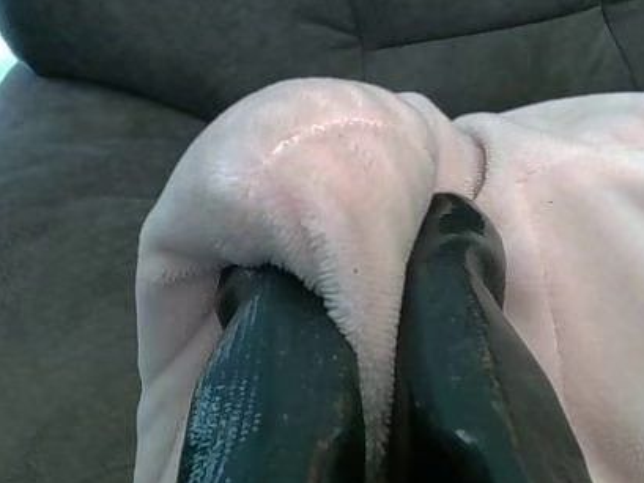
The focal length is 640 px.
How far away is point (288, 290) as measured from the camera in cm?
6.7

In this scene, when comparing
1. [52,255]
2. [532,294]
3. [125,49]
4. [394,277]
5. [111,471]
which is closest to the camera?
[394,277]

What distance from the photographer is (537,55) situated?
0.56 meters

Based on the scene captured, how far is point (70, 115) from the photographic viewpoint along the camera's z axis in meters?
0.50

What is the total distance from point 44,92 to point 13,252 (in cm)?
18.8

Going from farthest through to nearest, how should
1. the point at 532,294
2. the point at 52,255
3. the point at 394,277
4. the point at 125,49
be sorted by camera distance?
the point at 125,49, the point at 52,255, the point at 532,294, the point at 394,277

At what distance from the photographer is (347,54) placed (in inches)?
20.75

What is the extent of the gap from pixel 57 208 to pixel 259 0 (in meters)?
0.22

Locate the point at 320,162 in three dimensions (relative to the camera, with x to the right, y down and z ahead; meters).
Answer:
(0.000, -0.009, 0.070)

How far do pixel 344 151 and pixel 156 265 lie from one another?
4.0 centimetres

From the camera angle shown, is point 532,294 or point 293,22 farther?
point 293,22

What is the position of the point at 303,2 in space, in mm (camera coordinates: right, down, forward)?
(-15, -193, 496)

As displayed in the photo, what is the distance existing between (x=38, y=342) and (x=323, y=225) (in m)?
0.33

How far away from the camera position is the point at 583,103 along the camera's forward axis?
0.14 metres

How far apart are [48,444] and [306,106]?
0.29 meters

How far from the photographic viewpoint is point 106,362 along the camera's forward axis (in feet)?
1.14

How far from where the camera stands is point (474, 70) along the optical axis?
1.814 ft

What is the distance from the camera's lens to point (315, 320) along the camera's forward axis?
0.06m

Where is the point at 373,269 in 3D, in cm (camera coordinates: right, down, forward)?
(0.5, 0.3, 6.6)

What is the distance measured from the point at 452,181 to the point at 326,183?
48 millimetres

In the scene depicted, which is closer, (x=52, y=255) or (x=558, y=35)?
(x=52, y=255)

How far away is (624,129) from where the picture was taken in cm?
12.3

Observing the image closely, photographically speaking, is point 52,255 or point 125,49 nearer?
point 52,255
